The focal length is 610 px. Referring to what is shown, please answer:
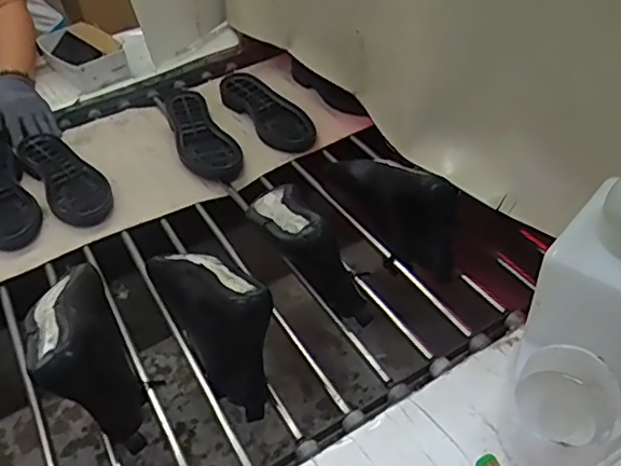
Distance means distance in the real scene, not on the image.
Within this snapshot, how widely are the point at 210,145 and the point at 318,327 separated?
35.9 centimetres

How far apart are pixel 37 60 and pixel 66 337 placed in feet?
2.613

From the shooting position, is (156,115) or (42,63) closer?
(156,115)

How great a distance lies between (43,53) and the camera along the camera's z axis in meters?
1.226

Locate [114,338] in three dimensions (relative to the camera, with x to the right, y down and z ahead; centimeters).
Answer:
(-22.5, 12.1, 70.0)

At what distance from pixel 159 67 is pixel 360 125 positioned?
1.522ft

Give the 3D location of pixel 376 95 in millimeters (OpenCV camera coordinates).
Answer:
(94, -194, 858)

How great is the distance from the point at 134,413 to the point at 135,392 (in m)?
0.027

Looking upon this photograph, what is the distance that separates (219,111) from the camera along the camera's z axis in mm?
1083

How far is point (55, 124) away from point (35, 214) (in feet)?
0.818

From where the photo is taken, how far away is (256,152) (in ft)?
3.330

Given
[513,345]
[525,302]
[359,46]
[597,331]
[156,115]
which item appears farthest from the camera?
[156,115]

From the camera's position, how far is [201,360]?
70.2 cm

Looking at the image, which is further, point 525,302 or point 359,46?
point 359,46

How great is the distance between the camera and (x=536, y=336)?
1.904 feet

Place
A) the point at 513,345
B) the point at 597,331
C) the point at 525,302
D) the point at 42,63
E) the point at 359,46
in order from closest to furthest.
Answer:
the point at 597,331
the point at 513,345
the point at 525,302
the point at 359,46
the point at 42,63

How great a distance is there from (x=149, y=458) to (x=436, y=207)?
494mm

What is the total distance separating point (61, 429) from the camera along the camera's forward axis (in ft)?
2.769

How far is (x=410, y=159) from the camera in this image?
0.809 m

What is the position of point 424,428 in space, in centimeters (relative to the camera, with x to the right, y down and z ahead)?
(10.9, 18.8, 58.3)

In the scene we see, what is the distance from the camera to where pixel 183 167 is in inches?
38.83

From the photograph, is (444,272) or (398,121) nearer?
(444,272)

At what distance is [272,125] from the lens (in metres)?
1.065
